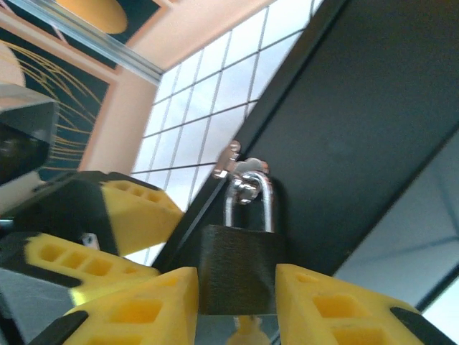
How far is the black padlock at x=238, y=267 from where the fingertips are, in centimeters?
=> 0.5 centimeters.
